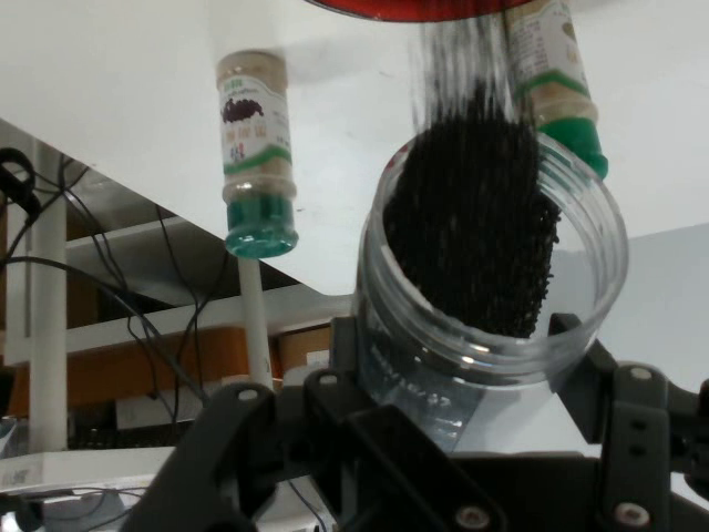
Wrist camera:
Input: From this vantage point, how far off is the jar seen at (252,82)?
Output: I'd estimate 345 millimeters.
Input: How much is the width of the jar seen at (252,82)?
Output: Probably around 33 millimeters.
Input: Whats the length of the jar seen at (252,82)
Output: 107 millimeters or so.
